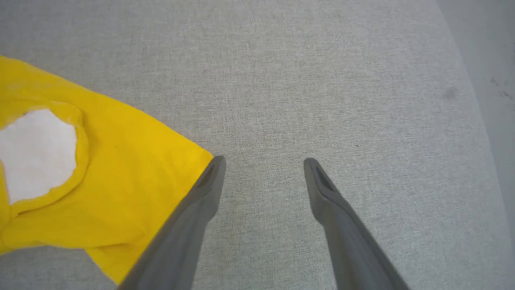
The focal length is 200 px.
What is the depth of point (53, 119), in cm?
13.9
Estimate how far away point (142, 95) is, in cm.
15.5
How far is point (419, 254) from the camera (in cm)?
16.4
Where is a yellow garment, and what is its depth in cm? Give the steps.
Location: (101, 214)
Opposite edges: (49, 245), (109, 98)
Apparent size = √((109 - 49)² + (245 - 98)²) = 159 px
Physical size ≈ 10.9 cm
Distance = focal length × physical size / apparent size = 200 × 10.9 / 159 = 13.7 cm
